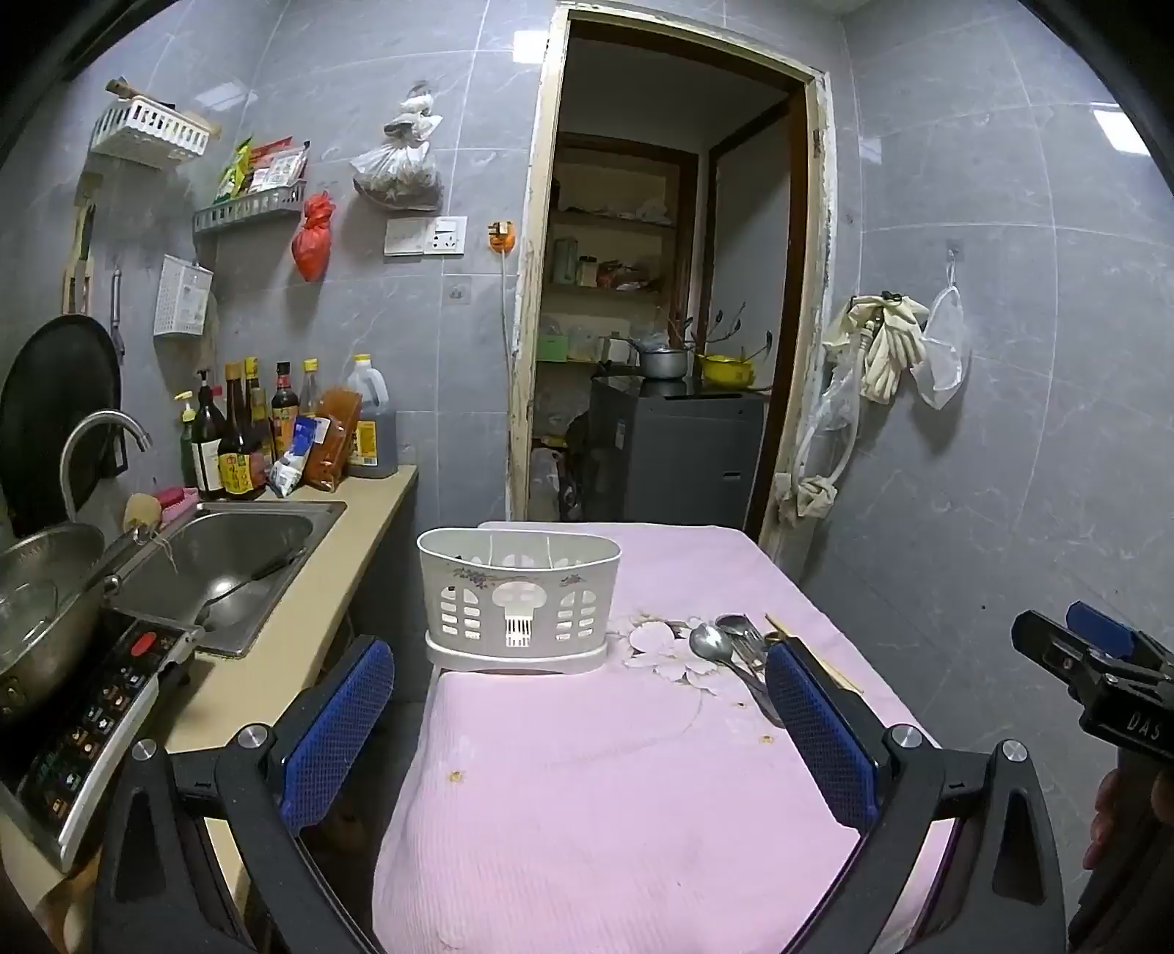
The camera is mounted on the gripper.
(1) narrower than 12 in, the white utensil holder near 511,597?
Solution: Yes.
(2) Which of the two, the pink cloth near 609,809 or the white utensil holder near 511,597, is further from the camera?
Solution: The white utensil holder.
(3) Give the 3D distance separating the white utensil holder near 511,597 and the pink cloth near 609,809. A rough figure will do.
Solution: 8 in.
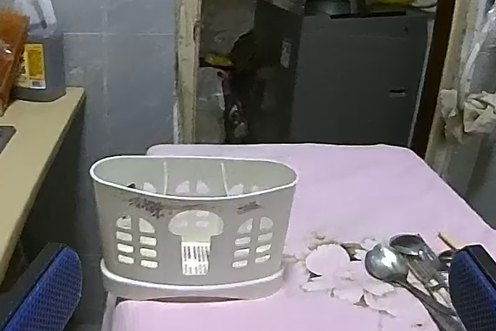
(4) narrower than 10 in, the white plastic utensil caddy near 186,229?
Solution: Yes.
